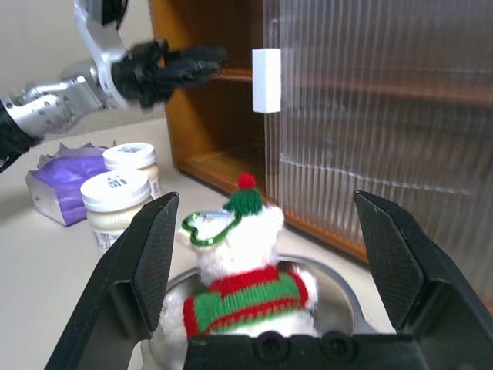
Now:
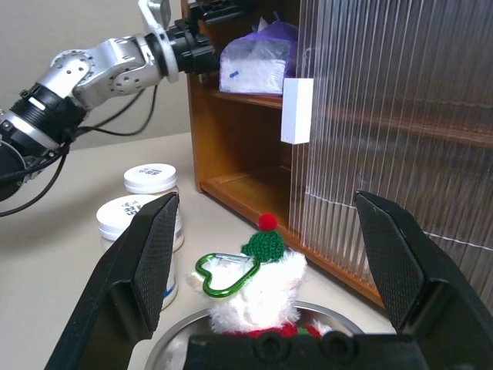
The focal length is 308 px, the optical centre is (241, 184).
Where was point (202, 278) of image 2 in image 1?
[189, 233]
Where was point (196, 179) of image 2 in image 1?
[173, 160]
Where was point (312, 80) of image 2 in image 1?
[279, 51]
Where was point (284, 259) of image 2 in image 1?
[263, 211]
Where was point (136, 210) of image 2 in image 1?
[120, 184]
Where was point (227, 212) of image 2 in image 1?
[207, 189]
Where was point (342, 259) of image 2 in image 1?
[317, 218]
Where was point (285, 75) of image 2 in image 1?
[253, 48]
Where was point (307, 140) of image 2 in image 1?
[278, 109]
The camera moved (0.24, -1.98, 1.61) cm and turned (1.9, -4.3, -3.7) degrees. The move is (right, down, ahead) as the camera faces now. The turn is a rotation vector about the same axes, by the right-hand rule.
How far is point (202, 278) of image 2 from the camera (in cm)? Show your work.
Match in image 1: (189, 233)
Lens distortion: small
With the camera's turn undone = (189, 233) rotated by (-1.9, 4.3, 3.7) degrees = (209, 240)
Disparity in y = 240 − 278 = -38 px
Pixels from centre = 240 − 184 = 56 px
Depth = (focal length × move down − pixels from centre × move ahead) / disparity = (308 × (-1.98) − 56 × 1.61) / (-38) = (-609.84 − 90.16) / (-38) = -700 / (-38) = 18.4 cm
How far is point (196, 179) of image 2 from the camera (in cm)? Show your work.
Match in image 1: (173, 160)
Lens distortion: small
With the camera's turn undone = (173, 160) rotated by (-1.9, 4.3, 3.7) degrees = (198, 167)
Disparity in y = 167 − 179 = -12 px
Pixels from centre = 167 − 184 = -17 px
Depth = (focal length × move down − pixels from centre × move ahead) / disparity = (308 × (-1.98) − (-17) × 1.61) / (-12) = (-609.84 − (-27.37)) / (-12) = -582.47 / (-12) = 48.5 cm
